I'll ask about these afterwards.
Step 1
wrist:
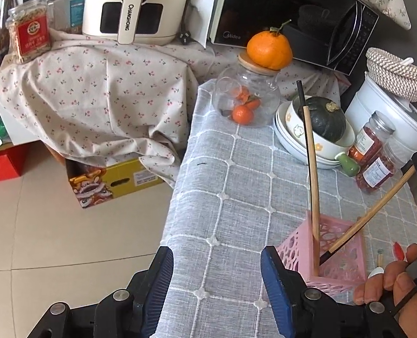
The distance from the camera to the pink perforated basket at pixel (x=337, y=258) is 0.222 meters.
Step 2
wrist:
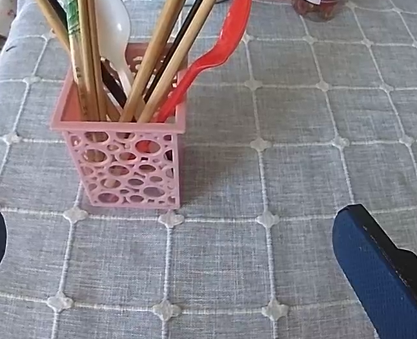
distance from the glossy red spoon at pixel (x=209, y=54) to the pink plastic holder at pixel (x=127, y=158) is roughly 0.084 meters
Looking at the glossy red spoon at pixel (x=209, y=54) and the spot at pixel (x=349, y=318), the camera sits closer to the glossy red spoon at pixel (x=209, y=54).
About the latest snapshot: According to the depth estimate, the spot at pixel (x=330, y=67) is 0.395 meters from the camera.
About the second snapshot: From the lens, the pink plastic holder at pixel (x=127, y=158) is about 0.242 meters away.
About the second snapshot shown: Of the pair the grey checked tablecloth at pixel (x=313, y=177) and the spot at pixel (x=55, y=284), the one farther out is the grey checked tablecloth at pixel (x=313, y=177).
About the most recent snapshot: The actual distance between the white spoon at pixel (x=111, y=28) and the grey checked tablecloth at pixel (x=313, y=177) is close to 0.195 meters.
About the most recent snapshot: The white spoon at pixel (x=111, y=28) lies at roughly 0.240 meters from the camera.
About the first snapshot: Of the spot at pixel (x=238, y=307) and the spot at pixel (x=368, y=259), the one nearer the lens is the spot at pixel (x=238, y=307).
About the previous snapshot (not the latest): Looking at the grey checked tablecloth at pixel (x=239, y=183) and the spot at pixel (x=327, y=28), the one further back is the spot at pixel (x=327, y=28).
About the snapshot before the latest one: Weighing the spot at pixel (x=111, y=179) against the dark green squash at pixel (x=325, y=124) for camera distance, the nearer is the dark green squash at pixel (x=325, y=124).
